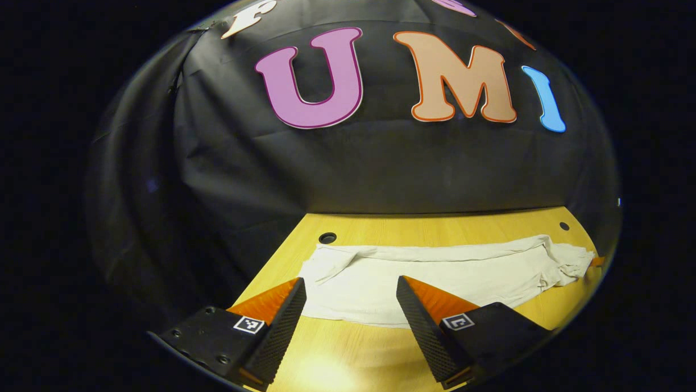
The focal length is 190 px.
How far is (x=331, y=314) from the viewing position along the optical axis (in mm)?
283

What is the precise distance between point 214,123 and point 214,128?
19mm

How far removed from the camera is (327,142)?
44.6cm

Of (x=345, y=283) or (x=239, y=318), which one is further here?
(x=345, y=283)

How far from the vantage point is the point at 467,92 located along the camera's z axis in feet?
0.94

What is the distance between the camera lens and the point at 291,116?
421 mm

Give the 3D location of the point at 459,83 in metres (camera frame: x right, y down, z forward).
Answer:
(0.251, -0.295, 0.277)

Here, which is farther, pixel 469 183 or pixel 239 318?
pixel 469 183

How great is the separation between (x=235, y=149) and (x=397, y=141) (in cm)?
50.3

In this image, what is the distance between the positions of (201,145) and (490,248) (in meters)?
0.99

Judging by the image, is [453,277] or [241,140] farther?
[241,140]

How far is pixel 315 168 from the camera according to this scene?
50.0cm

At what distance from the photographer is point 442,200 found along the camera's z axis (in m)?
0.47

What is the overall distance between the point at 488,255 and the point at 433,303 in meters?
0.37

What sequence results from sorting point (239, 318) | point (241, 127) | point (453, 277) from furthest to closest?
point (241, 127)
point (453, 277)
point (239, 318)

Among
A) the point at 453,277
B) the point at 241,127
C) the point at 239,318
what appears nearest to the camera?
the point at 239,318

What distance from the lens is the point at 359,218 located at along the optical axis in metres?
0.58

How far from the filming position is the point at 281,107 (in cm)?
40.9

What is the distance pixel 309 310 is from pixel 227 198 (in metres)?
0.54

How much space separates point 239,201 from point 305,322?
524mm

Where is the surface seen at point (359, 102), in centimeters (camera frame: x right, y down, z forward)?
(2.4, -24.2, 36.4)

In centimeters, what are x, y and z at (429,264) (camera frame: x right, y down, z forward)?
(18.8, 17.9, 36.1)

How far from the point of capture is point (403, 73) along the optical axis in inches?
11.76
